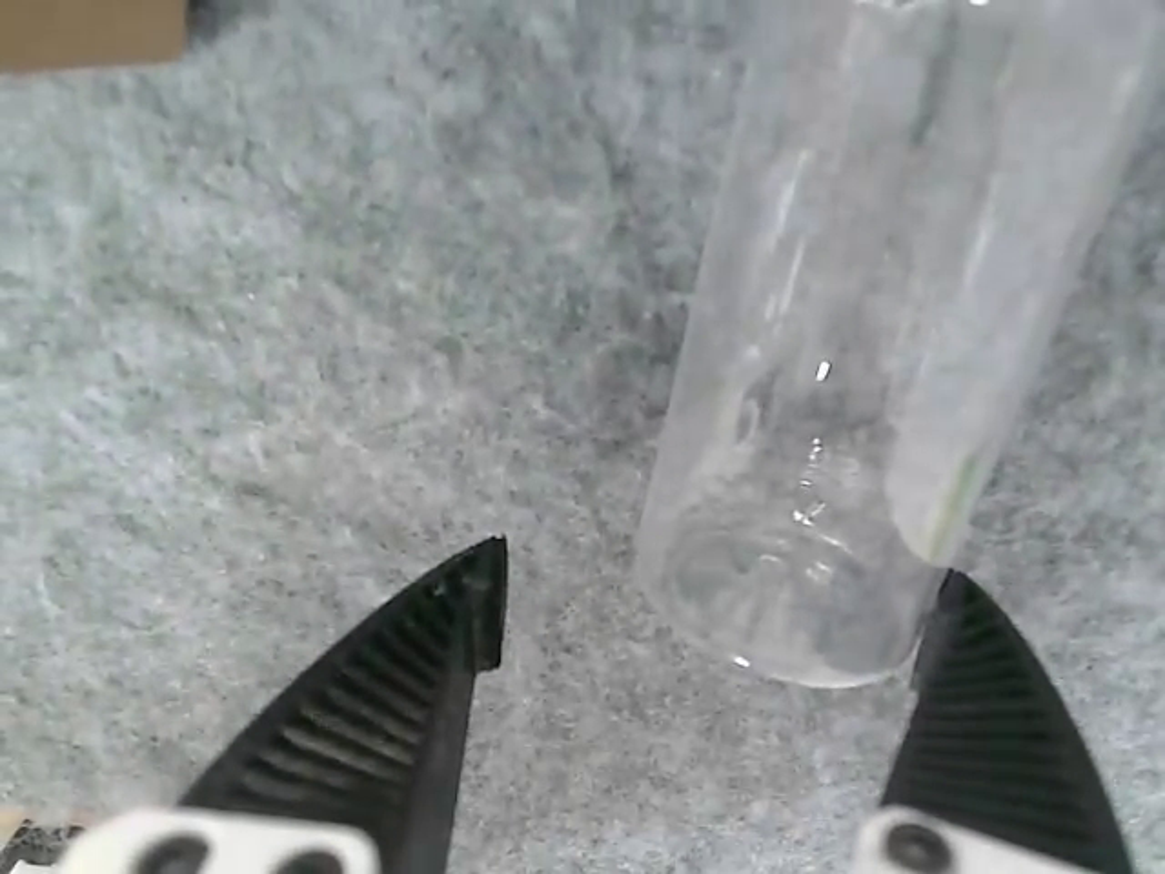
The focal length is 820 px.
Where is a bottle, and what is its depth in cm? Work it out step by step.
Pixel: (929, 155)
Opposite edges: (699, 278), (1039, 356)
Span in pixels = sqrt((1039 - 699)^2 + (356 - 278)^2) = 349 px
Actual span ≈ 5.5 cm
Depth = focal length * actual span / span in pixels = 820 * 5.5 / 349 = 12.9 cm
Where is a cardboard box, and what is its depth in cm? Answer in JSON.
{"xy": [46, 35], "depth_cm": 9.6}
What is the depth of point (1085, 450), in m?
0.137
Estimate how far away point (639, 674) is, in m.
0.161
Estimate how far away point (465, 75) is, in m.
0.116
